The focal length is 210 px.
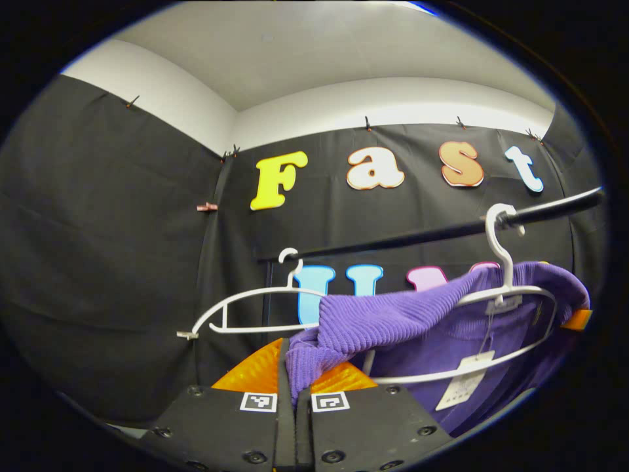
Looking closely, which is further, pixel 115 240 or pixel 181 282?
pixel 181 282

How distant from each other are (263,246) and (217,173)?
68.7 cm

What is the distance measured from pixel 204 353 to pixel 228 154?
134.9 cm

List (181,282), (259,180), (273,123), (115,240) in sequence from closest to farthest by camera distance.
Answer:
1. (115,240)
2. (181,282)
3. (259,180)
4. (273,123)

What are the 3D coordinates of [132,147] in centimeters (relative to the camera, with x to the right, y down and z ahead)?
(-83.0, -48.4, 61.4)

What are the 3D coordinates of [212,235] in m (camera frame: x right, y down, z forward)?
(-0.522, -0.004, 0.986)

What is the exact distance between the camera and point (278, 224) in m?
0.887

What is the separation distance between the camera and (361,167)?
82.8 centimetres

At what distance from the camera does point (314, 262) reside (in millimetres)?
773

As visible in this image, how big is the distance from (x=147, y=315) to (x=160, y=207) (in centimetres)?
55.9

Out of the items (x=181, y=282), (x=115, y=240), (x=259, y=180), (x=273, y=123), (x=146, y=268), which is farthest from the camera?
(x=273, y=123)

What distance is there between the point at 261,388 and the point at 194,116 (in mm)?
1964

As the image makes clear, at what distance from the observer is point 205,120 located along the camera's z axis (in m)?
1.385

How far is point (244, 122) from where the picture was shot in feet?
5.891

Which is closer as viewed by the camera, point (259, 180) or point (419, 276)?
point (419, 276)

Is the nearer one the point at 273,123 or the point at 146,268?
the point at 146,268

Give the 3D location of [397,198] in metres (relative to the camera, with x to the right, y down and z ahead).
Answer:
(0.315, -0.158, 0.738)

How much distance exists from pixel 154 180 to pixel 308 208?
74.8 cm

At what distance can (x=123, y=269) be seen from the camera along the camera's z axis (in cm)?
55.5

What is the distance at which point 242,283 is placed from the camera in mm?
860

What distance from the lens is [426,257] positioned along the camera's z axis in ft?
2.087

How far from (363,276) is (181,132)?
4.186 ft

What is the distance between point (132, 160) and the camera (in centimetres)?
62.3
